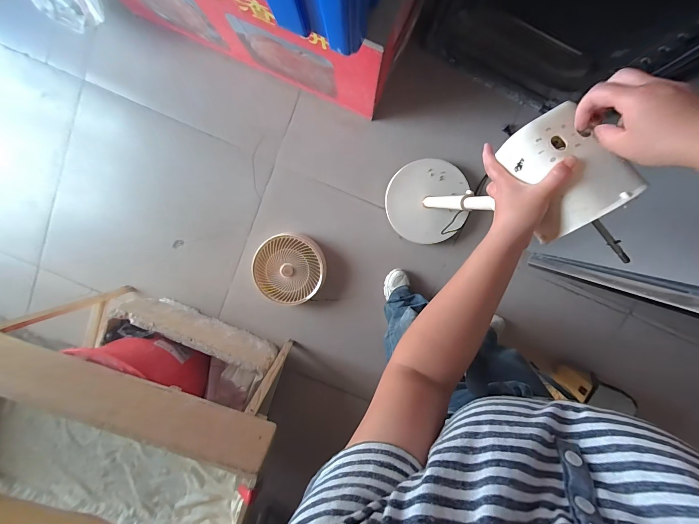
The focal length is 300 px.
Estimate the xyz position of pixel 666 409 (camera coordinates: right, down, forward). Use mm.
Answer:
(1404, 653, 1333)

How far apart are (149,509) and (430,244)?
3.871 ft

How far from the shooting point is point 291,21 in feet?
1.528

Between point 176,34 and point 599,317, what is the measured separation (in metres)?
2.116

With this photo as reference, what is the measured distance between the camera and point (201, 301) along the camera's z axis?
4.343ft

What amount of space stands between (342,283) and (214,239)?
59.4 centimetres

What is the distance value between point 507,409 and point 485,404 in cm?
1.8

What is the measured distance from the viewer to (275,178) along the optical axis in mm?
1219

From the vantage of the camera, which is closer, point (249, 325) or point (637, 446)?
point (637, 446)

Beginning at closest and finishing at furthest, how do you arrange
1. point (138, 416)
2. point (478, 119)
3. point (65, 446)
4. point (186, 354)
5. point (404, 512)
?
point (404, 512) → point (138, 416) → point (65, 446) → point (186, 354) → point (478, 119)

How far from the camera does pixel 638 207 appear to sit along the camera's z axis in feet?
2.572

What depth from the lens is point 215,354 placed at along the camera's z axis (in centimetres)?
102.2

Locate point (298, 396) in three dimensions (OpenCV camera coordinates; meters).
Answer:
(-0.221, 0.586, 1.314)

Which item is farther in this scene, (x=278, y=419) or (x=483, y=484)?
(x=278, y=419)

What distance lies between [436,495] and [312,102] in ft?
4.019

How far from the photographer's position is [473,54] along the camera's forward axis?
1095mm

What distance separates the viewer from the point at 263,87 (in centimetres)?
115.1

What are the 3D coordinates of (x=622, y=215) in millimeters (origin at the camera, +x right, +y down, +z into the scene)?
(737, -127, 814)

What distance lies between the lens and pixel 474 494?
0.643 ft

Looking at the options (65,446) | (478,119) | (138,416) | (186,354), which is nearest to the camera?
(138,416)

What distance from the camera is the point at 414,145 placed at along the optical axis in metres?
1.226

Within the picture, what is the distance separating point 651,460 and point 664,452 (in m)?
0.013

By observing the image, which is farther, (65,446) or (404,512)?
(65,446)
